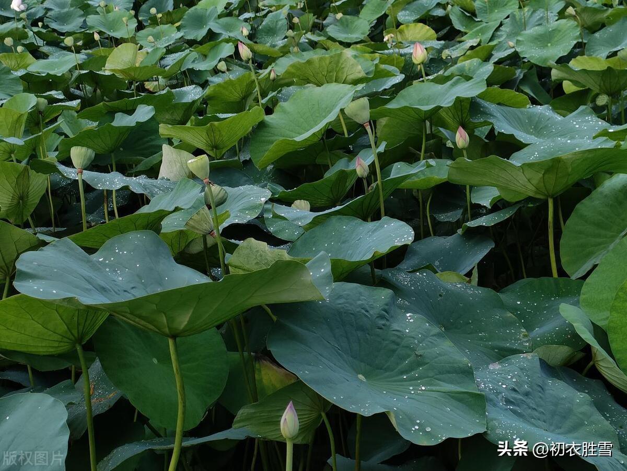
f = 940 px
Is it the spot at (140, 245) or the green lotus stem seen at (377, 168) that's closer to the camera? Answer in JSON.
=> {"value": "spot at (140, 245)"}
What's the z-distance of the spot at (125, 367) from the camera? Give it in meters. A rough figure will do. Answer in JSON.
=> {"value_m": 2.0}
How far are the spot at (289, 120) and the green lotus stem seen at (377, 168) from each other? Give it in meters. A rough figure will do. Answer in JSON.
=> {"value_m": 0.8}
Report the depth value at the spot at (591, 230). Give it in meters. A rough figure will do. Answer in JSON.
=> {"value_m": 2.4}
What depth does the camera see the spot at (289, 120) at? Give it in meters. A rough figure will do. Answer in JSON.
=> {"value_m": 3.2}
